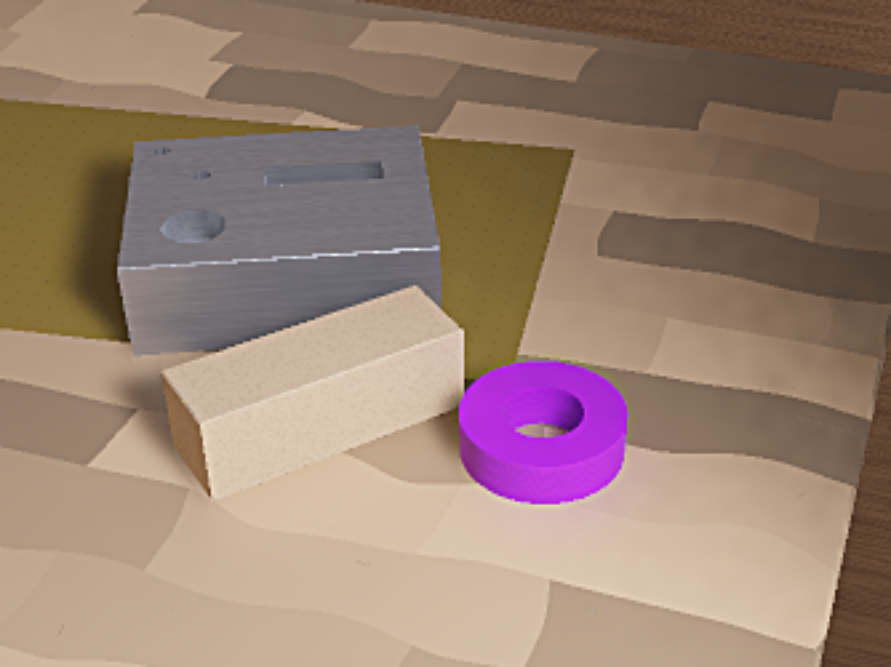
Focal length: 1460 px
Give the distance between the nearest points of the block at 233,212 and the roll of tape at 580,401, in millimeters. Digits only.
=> 55
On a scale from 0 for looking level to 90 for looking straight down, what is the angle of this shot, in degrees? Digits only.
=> 36
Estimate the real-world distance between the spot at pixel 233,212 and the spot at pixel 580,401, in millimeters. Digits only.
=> 180
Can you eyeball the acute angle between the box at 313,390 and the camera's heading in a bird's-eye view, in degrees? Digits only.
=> 60
